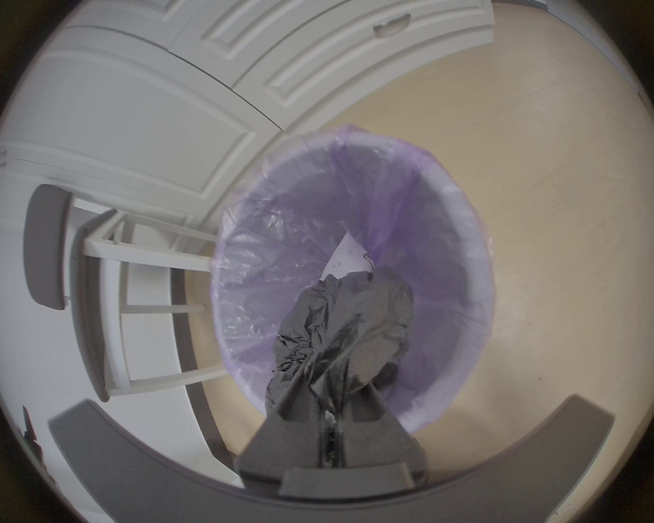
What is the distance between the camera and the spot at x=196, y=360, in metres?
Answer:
About 0.727 metres.
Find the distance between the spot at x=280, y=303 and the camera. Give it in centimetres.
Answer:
The depth is 19.7 centimetres.
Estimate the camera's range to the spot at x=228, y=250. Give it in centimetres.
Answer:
17.5 centimetres, roughly.
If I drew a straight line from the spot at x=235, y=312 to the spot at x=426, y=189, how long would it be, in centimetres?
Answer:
My estimate is 19.9 centimetres.
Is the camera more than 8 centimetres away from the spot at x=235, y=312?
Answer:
yes
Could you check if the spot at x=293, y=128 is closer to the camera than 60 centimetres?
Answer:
yes
